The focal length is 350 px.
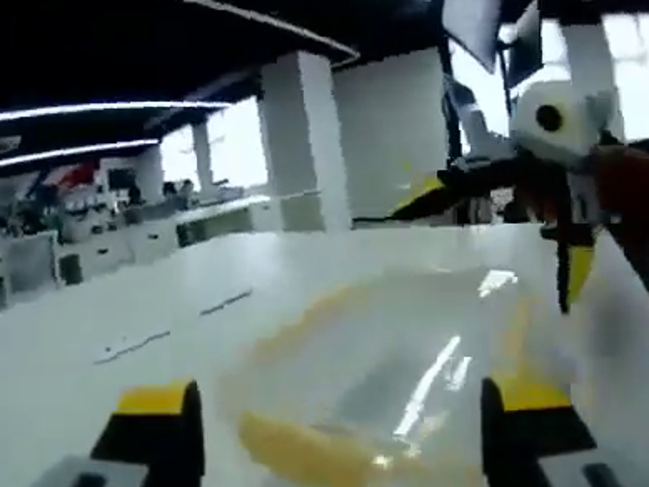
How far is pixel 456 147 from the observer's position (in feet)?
2.99

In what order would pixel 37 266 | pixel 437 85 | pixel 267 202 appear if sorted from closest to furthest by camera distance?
pixel 37 266
pixel 267 202
pixel 437 85

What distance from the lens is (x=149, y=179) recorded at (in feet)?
19.84

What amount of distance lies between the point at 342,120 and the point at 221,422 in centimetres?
546.7

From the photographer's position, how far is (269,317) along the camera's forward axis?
45.7 cm

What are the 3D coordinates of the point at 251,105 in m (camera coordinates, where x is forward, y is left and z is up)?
(5.359, 1.218, 2.236)

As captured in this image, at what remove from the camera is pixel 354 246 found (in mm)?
797

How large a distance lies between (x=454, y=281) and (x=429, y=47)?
196.13 inches

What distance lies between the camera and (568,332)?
26.6cm

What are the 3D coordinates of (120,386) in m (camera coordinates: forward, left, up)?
(0.309, 0.218, -0.155)

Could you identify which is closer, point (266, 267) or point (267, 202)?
point (266, 267)

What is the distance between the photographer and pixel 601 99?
0.645 feet

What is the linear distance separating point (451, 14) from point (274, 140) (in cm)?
424.3

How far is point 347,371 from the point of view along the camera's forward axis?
0.989 ft

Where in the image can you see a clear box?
(381, 391)

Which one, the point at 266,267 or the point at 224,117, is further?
the point at 224,117

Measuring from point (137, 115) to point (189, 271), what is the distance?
6142 mm

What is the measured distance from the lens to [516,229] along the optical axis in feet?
2.20
